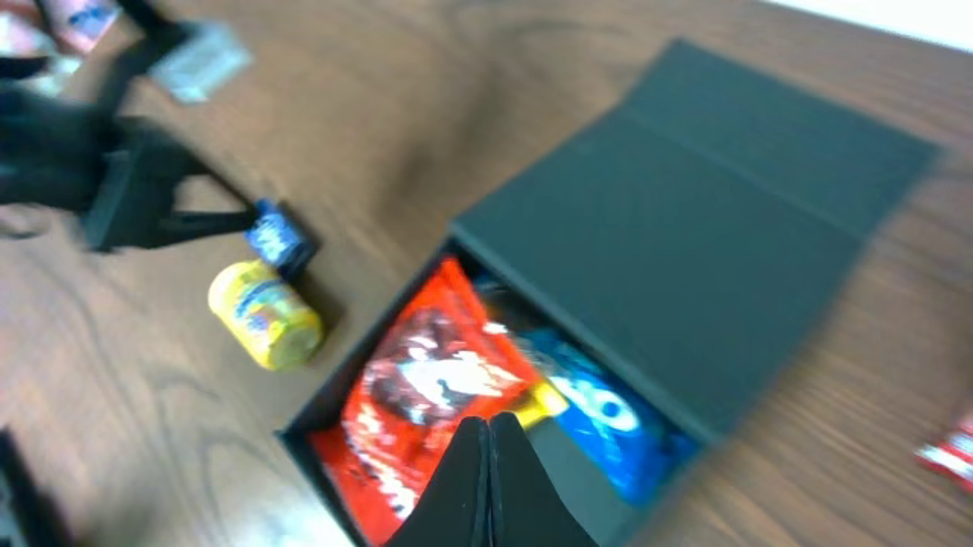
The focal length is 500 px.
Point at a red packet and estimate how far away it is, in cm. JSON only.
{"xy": [447, 373], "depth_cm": 29.7}
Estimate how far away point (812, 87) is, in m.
0.351
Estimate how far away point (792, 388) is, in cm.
30.3
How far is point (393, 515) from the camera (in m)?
0.286
